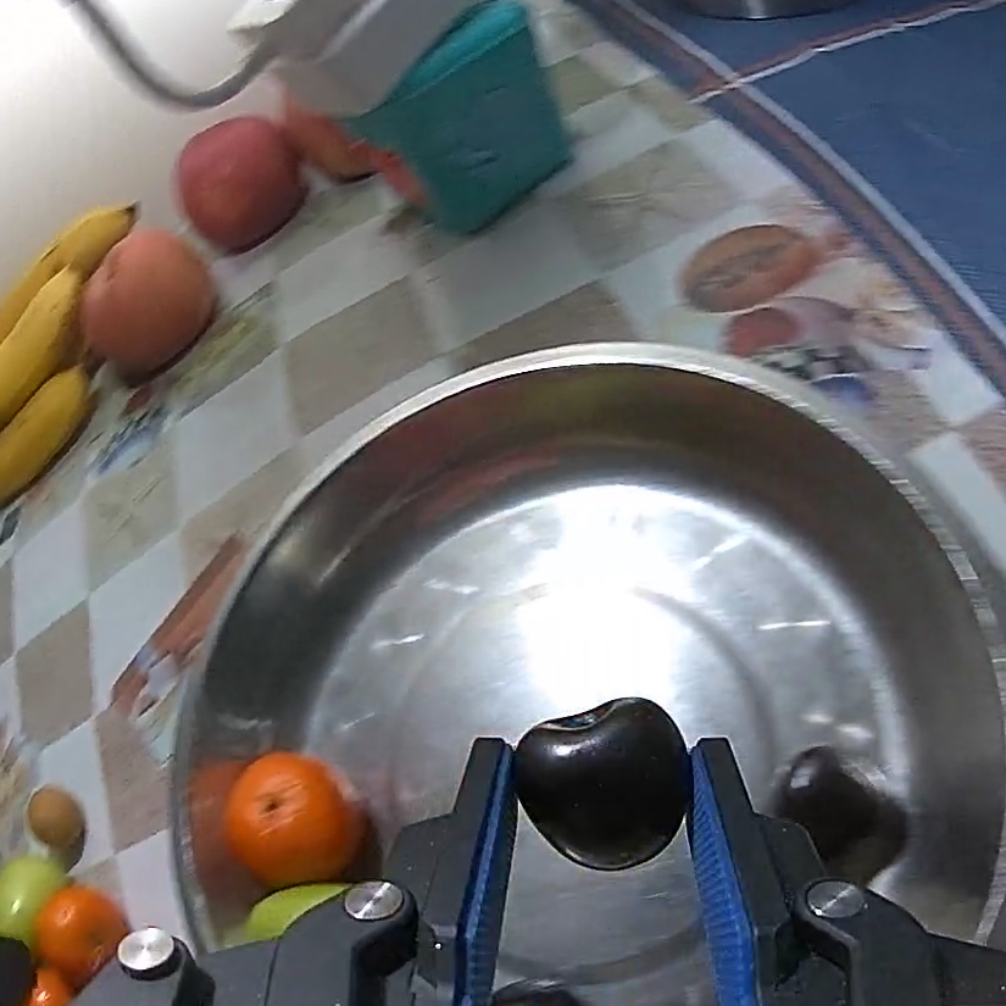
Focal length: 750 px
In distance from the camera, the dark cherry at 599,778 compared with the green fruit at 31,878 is closer.
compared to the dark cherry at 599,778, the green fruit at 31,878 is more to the left in this shot.
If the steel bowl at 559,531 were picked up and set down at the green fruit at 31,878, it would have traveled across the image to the left.
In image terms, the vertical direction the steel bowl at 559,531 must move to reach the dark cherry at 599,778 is down.
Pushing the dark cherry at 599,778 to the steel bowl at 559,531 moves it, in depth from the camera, farther
